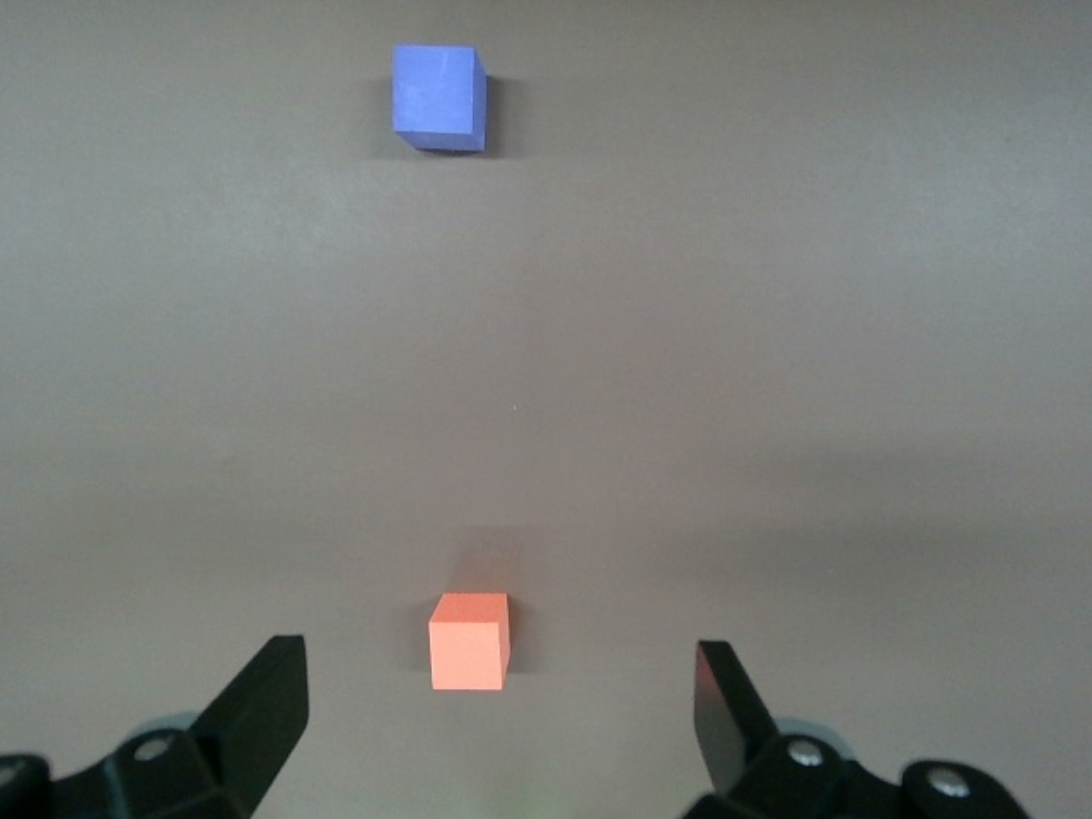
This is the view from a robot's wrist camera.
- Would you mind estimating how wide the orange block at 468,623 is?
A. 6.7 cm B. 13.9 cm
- A
